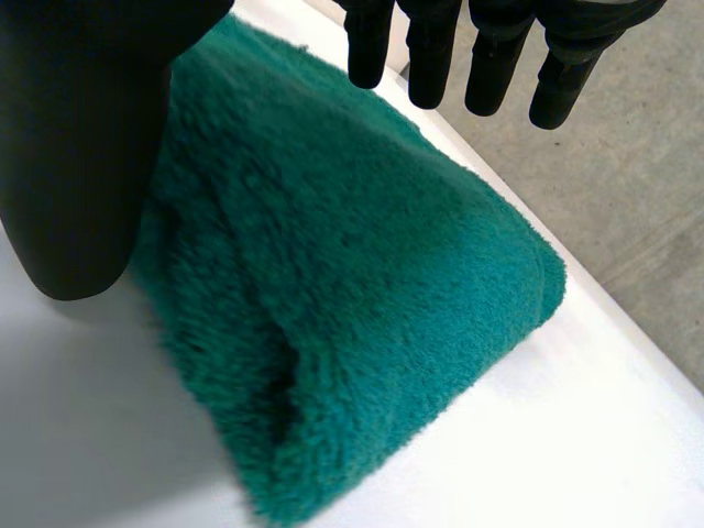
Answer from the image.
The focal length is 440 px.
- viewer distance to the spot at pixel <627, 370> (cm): 35.8
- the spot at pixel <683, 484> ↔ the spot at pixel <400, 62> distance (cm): 82.0
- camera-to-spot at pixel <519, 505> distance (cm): 15.5
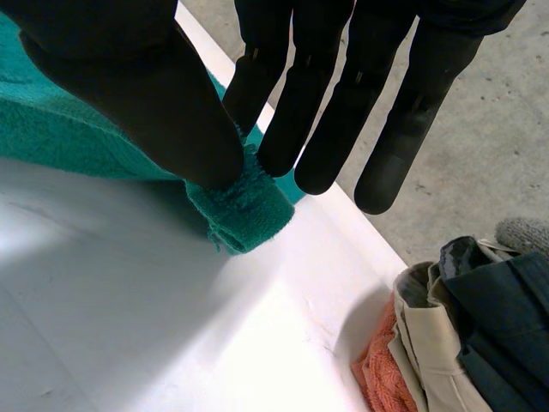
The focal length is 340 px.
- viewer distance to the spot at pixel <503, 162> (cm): 52.7
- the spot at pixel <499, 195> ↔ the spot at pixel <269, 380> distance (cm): 51.3
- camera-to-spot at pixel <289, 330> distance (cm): 24.3
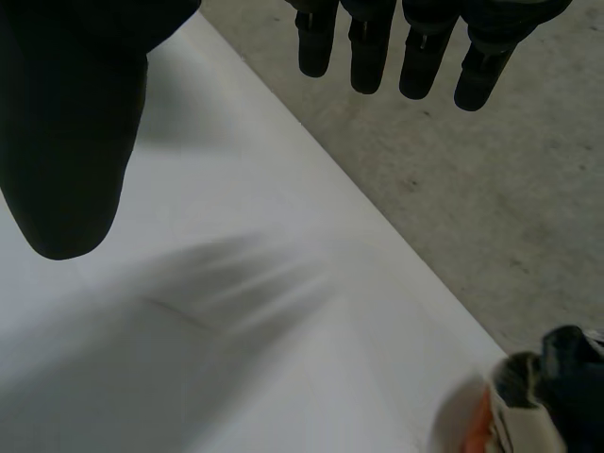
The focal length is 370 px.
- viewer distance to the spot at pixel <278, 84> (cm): 73.3
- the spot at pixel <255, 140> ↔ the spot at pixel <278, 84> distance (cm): 30.6
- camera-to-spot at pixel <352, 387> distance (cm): 26.9
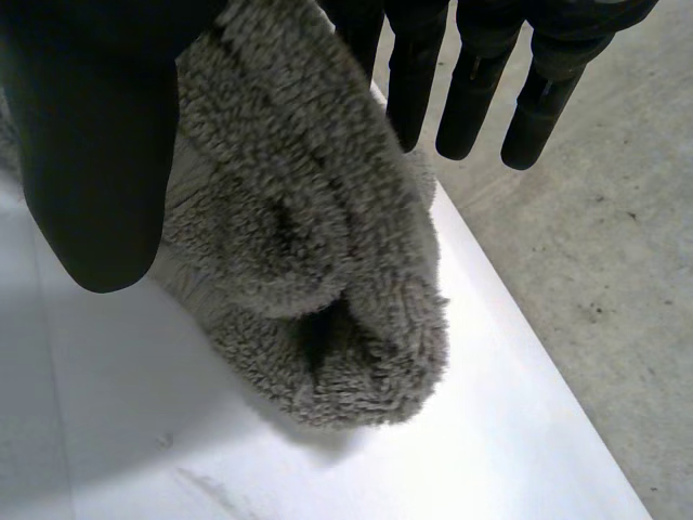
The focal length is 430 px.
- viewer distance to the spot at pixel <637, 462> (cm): 46.8
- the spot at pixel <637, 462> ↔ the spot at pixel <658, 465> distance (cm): 1.9
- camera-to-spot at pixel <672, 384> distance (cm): 45.7
